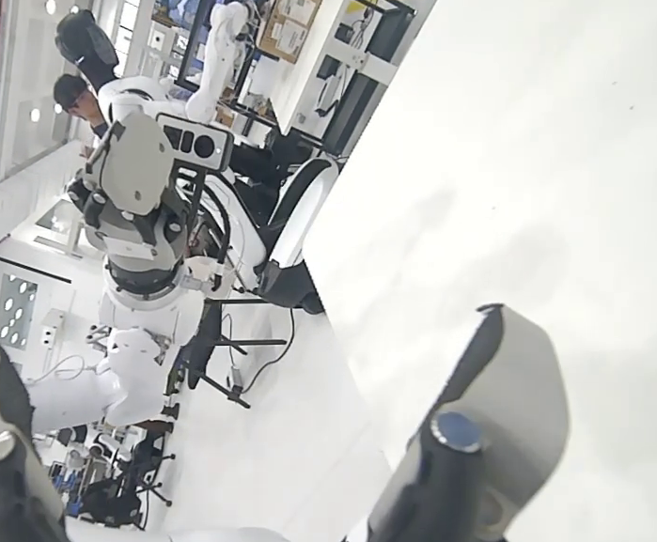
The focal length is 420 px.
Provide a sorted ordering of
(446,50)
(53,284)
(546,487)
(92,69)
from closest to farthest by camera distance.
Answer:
(546,487) → (446,50) → (92,69) → (53,284)

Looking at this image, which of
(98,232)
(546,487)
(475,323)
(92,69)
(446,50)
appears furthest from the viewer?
(92,69)

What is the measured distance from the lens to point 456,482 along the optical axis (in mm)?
73

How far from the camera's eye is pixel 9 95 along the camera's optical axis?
409.3cm

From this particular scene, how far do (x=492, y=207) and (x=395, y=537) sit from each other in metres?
0.317

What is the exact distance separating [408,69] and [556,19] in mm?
226

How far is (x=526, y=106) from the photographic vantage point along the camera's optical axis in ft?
1.171

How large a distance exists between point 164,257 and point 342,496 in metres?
1.309

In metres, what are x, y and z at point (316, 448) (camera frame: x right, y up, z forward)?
(-0.061, -0.704, 1.608)

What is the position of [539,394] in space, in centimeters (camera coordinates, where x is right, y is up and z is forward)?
(4.0, -2.5, 9.0)

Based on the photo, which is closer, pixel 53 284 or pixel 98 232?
pixel 98 232

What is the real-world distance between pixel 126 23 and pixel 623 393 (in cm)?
568.6

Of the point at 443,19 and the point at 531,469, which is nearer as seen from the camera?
the point at 531,469

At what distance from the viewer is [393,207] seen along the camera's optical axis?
0.489 meters

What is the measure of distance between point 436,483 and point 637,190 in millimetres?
247

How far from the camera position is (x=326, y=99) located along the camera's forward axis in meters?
2.164

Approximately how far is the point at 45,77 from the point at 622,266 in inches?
236.37

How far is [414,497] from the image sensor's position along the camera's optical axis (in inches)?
2.84

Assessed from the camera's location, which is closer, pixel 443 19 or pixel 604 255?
pixel 604 255

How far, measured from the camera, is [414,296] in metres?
0.400

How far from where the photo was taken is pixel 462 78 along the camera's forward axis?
17.69 inches

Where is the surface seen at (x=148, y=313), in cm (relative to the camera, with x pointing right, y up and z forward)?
(-17.6, -4.2, 38.0)

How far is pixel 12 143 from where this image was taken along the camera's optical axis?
14.394ft
